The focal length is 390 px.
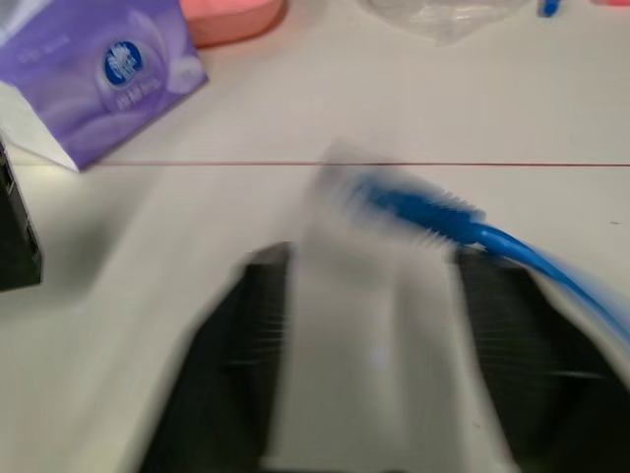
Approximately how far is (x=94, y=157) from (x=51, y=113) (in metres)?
0.032

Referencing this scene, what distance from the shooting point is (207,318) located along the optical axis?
0.235 feet

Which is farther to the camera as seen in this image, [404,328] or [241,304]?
[404,328]

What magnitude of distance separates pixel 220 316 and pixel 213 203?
0.130m

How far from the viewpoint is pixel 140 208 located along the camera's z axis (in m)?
0.200

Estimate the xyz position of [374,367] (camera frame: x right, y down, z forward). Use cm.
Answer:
(2.1, 4.2, 12.3)

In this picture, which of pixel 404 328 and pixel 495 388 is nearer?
pixel 495 388

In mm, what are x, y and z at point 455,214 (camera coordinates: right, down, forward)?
(43, -7, 115)

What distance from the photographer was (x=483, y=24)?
295mm

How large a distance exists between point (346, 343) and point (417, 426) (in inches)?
1.27

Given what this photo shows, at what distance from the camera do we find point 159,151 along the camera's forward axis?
0.758ft

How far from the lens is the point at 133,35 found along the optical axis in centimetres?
23.7

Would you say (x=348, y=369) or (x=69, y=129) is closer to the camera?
(x=348, y=369)

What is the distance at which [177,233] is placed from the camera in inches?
7.20

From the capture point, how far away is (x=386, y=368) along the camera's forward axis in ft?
0.402

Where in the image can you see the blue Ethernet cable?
(423, 209)

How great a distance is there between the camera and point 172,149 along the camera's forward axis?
231mm
